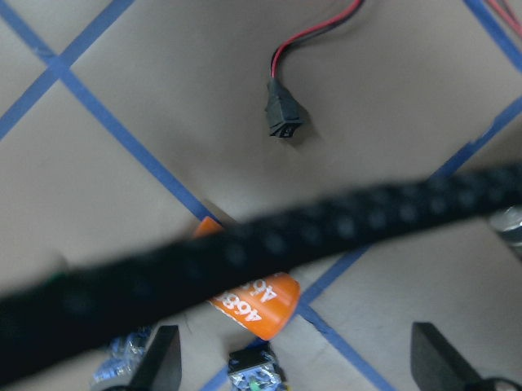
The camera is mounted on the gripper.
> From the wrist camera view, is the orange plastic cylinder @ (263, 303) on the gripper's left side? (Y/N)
Y
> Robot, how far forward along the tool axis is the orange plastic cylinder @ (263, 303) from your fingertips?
~8.5 cm
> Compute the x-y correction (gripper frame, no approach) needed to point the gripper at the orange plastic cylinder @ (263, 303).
1.3 cm left, 2.2 cm down
